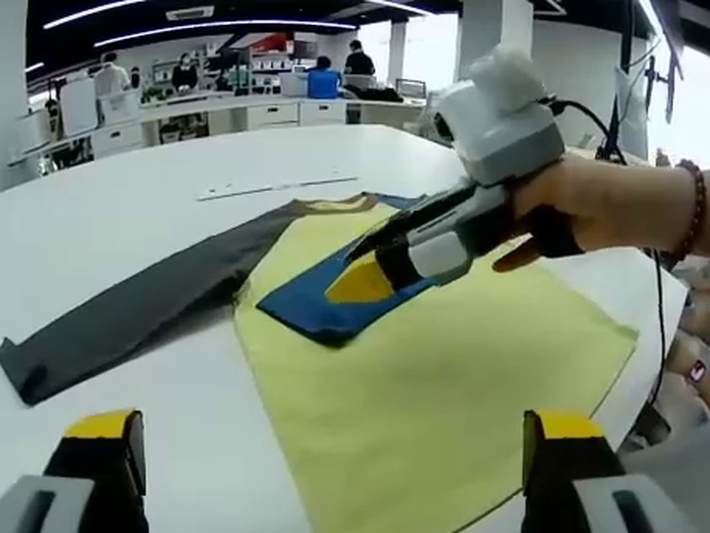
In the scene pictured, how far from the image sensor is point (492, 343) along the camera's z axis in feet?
0.855

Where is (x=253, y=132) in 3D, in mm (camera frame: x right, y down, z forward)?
(-324, -441, 970)

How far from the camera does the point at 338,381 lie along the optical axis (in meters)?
0.219

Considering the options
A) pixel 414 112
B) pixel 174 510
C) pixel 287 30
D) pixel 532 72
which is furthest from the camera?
pixel 287 30

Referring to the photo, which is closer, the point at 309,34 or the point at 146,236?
the point at 146,236

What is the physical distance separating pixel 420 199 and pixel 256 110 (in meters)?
2.049

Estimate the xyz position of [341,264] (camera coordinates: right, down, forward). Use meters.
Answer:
(-0.014, -0.002, 0.339)

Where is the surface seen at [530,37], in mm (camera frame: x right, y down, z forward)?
(2642, -3330, 3386)

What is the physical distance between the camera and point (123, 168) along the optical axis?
0.660 metres

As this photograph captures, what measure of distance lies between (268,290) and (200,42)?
7299 mm

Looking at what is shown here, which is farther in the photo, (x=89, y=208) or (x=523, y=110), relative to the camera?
(x=89, y=208)

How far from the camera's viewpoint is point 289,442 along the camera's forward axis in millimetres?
176

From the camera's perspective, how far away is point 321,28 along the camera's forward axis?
585.8cm

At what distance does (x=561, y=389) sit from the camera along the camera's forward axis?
21.7 centimetres

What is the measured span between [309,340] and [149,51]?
7.420m

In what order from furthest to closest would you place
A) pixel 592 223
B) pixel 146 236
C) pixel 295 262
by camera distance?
pixel 146 236 → pixel 295 262 → pixel 592 223

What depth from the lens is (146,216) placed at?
42.3cm

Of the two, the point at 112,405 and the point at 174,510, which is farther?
the point at 112,405

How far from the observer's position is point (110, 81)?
272.7 cm

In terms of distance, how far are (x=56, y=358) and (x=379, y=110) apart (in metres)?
3.646

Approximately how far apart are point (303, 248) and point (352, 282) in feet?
0.500

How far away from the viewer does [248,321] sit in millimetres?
260

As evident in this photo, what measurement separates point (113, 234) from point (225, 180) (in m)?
0.244
